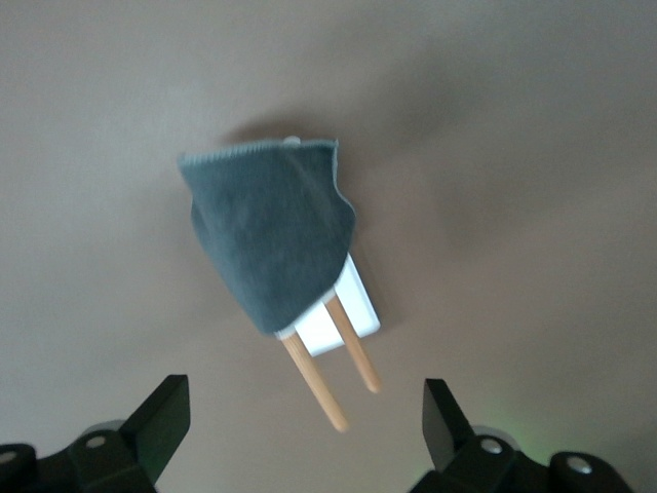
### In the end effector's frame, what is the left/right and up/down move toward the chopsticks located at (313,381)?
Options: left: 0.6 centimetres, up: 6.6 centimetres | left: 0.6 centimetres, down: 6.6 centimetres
left: 0.6 centimetres, down: 6.6 centimetres

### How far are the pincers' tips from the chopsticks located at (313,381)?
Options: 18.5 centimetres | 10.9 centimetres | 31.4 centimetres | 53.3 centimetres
18.5 centimetres

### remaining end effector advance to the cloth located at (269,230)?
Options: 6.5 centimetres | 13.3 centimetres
13.3 centimetres

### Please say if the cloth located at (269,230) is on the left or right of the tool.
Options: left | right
left

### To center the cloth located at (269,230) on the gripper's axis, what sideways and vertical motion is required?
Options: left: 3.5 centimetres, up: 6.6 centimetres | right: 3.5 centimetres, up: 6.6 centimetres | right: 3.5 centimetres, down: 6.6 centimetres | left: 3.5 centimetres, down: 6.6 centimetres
left: 3.5 centimetres, up: 6.6 centimetres

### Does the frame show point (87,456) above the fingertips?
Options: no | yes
no

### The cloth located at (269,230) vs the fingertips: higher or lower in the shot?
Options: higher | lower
higher

